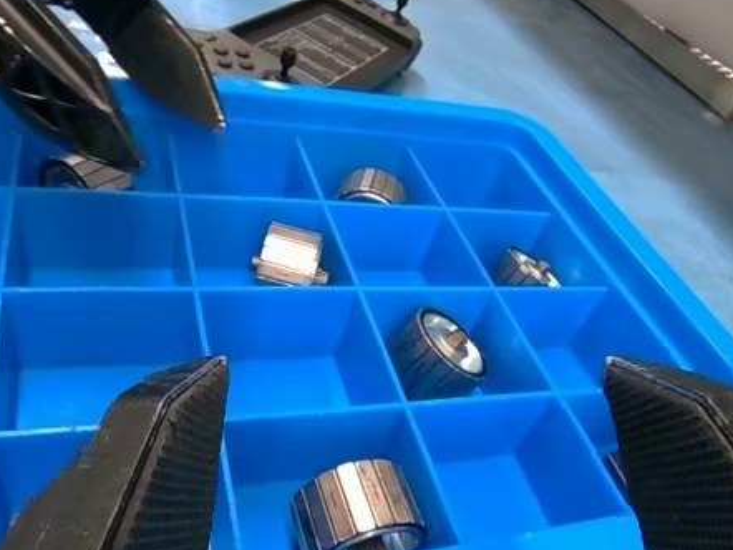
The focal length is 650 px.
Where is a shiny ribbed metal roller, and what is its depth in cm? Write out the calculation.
Position in the image: (357, 514)
Opposite edges: (296, 522), (413, 501)
Size in pixels = √((413 - 296)² + (522 - 501)²) = 119 px
Real size ≈ 3.1 cm
Depth = focal length · real size / size in pixels = 650 · 3.1 / 119 = 16.9 cm
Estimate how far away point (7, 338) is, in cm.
18.0
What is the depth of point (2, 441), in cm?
15.0
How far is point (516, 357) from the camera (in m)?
0.23
